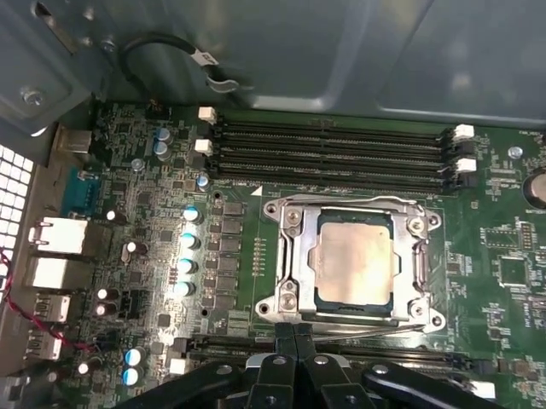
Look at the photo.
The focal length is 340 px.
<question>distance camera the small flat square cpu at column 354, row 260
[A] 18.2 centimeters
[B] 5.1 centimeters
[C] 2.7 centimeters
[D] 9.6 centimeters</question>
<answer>A</answer>
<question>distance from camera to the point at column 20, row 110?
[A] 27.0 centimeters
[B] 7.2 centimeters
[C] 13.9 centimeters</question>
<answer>C</answer>
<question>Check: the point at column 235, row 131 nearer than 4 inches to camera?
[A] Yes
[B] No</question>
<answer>B</answer>
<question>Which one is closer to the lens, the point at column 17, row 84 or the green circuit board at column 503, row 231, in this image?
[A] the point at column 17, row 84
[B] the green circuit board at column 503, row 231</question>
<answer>A</answer>
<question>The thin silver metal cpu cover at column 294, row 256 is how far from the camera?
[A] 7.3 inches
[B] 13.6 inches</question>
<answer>A</answer>
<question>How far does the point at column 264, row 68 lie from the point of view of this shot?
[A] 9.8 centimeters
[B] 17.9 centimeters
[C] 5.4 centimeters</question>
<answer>B</answer>
